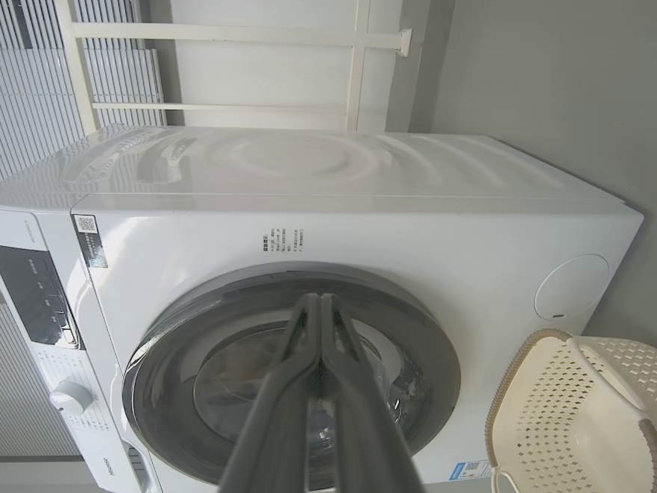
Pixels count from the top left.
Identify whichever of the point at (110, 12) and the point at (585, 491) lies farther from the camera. the point at (110, 12)
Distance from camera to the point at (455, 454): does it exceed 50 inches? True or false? false
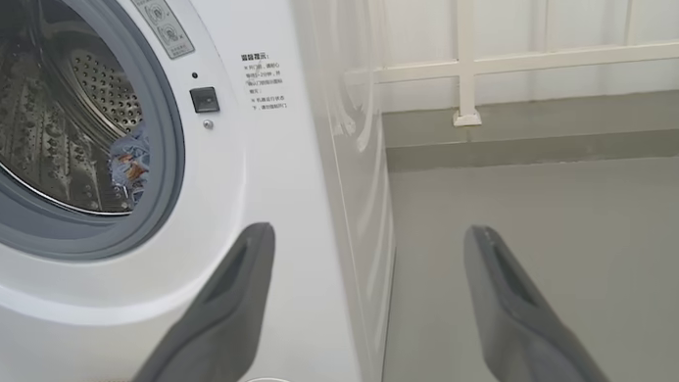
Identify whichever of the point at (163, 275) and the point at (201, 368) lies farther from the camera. the point at (163, 275)
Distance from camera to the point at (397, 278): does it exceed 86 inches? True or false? false
